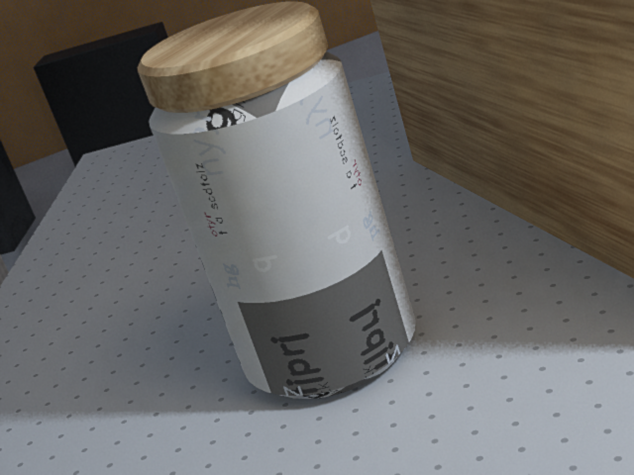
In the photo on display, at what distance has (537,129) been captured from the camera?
1.276 feet

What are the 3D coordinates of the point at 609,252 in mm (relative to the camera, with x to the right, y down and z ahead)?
(108, 6, 377)

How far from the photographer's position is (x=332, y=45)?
4.086 m

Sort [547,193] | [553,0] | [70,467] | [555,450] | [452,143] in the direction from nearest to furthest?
[555,450], [553,0], [70,467], [547,193], [452,143]

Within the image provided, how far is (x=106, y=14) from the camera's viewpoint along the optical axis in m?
3.779

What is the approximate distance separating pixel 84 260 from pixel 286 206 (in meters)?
0.241

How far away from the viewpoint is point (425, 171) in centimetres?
50.8

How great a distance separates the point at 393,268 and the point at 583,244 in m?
0.085

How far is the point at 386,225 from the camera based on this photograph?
35.5 cm

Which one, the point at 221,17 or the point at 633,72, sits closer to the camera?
the point at 633,72

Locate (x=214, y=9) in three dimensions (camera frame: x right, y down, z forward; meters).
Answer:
(-0.390, -0.868, 3.895)

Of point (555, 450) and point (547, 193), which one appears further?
point (547, 193)

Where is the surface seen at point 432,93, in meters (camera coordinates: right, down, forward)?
(0.053, -0.066, 0.467)

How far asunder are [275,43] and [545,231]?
16.4cm

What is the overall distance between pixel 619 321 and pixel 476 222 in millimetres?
107

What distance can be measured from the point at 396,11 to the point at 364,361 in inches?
7.41

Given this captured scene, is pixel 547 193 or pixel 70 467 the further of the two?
pixel 547 193

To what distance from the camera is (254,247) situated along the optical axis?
32.7cm

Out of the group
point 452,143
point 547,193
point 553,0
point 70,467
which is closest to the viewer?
point 553,0

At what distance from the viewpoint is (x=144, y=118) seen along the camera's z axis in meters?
3.534

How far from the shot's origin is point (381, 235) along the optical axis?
34.7 centimetres

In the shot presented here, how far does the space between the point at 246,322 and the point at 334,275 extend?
1.41 inches

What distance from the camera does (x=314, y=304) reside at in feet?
1.099
